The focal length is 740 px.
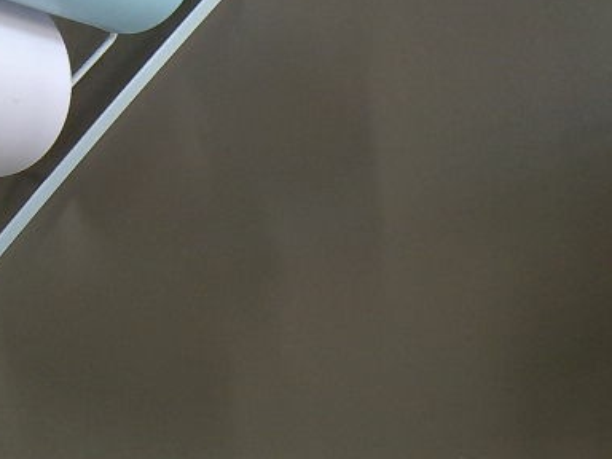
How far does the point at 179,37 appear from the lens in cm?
39.9

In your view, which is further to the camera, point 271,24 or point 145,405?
point 271,24

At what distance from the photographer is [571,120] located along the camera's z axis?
0.386 metres

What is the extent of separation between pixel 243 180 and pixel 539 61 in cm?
16.7

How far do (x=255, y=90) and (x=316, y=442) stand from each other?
7.32 inches

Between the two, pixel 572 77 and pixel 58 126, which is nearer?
pixel 58 126

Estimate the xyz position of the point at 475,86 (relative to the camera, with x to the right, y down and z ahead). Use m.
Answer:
(0.089, -0.074, 0.392)

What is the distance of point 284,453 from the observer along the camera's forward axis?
0.371m

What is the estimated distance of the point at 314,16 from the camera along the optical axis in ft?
1.318

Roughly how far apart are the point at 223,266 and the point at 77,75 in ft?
0.414

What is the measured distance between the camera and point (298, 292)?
382 mm

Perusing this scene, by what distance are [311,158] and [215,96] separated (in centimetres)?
6.0

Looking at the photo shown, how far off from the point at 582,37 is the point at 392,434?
0.752ft

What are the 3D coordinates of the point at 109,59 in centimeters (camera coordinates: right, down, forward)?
(-10.3, -8.9, 40.4)

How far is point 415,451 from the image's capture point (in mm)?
367

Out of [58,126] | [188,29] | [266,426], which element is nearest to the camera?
[58,126]

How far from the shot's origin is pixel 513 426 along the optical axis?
36.6cm

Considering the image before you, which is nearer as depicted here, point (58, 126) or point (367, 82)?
point (58, 126)

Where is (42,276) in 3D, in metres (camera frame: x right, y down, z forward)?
(-0.137, 0.025, 0.391)

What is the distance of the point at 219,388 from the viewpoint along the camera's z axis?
1.238 feet

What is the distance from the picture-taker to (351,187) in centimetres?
38.8

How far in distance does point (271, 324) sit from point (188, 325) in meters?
0.043

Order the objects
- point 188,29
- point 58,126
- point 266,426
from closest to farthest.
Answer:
1. point 58,126
2. point 266,426
3. point 188,29
